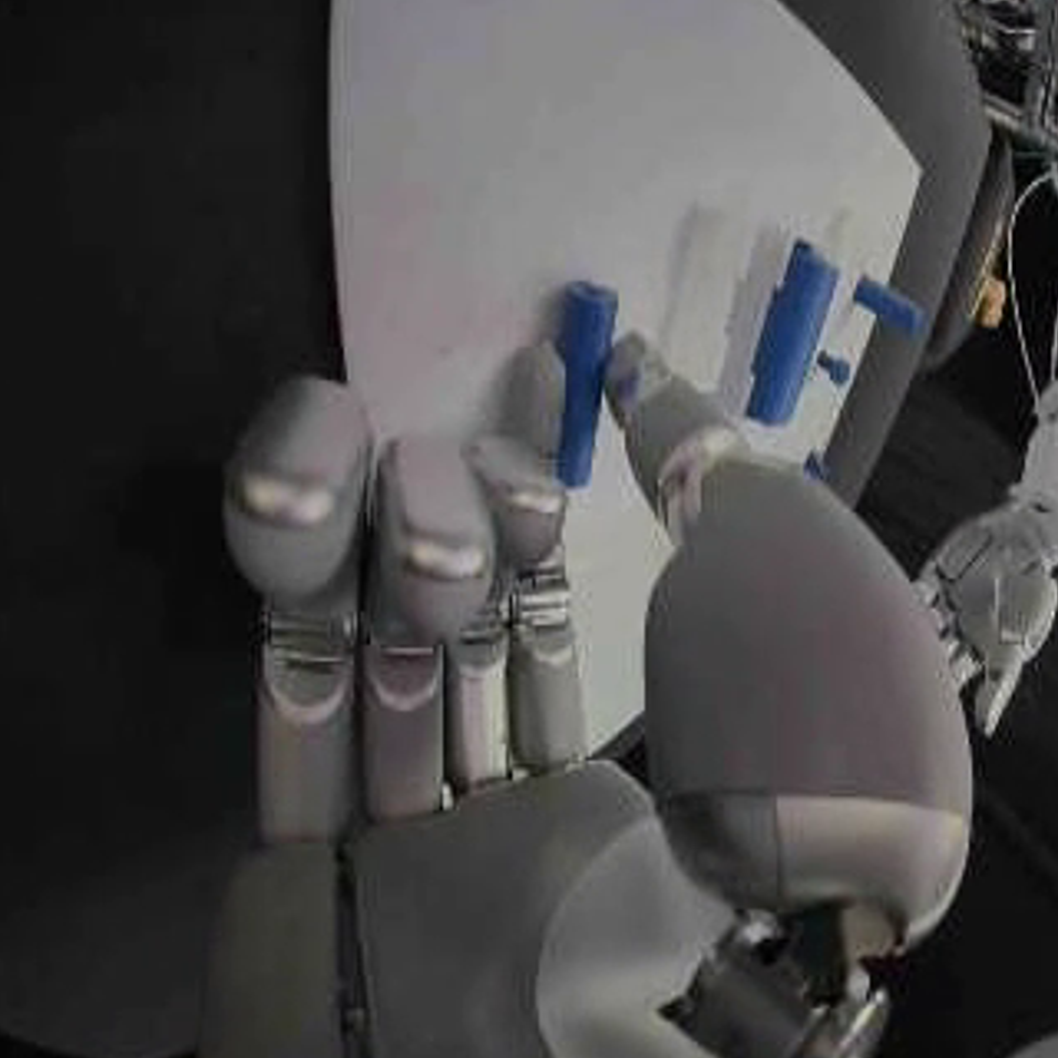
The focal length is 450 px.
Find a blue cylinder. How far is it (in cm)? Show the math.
Pixel: (798, 312)
Edges: (761, 422), (816, 256)
Span in pixels = sqrt((816 - 761)^2 + (422 - 256)^2) = 175 px
True span ≈ 6.3 cm
Depth = focal length * true span / span in pixels = 450 * 6.3 / 175 = 16.2 cm
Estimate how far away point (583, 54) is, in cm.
9.1
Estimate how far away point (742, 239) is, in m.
0.159
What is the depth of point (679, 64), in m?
0.106
